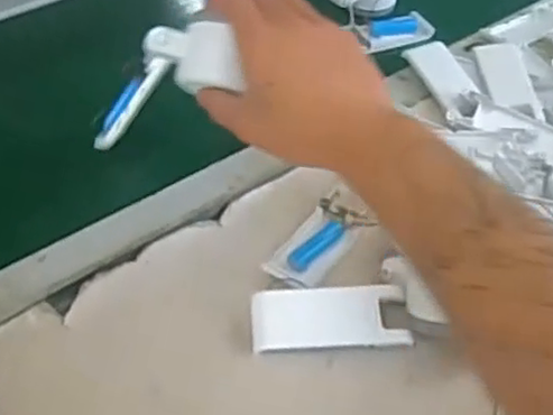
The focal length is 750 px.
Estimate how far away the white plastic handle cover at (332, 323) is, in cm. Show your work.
Endpoints: (252, 340), (410, 332)
Real size: about 10.4 cm
Apparent size = sqrt((410 - 252)^2 + (340 - 332)^2) = 158 px
Distance from the camera = focal length * real size / apparent size = 750 * 10.4 / 158 = 49.4 cm
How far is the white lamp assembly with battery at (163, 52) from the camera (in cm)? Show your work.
Endpoints: (94, 140), (243, 75)
Real size: about 12.3 cm
Apparent size = sqrt((243 - 94)^2 + (140 - 75)^2) = 163 px
Distance from the camera = focal length * real size / apparent size = 750 * 12.3 / 163 = 56.6 cm
